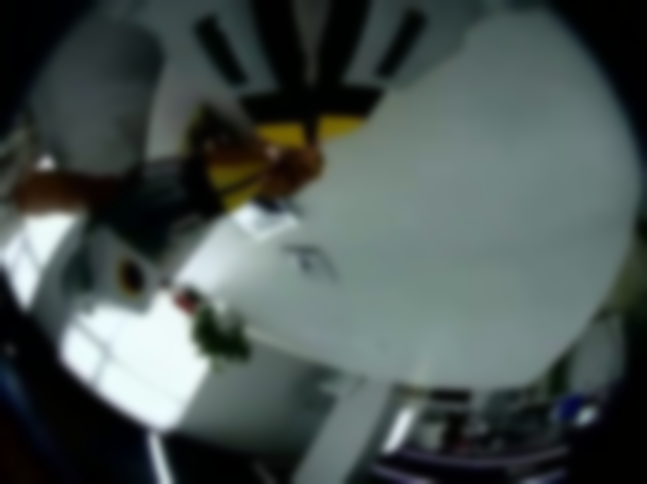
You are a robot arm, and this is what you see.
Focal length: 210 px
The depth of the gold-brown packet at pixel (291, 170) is 14 centimeters.
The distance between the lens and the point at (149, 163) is 11 centimeters.
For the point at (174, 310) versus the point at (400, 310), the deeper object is the point at (174, 310).
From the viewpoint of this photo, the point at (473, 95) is 7 centimeters away.
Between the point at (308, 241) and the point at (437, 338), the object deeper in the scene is the point at (437, 338).
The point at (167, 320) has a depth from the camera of 189 centimeters.
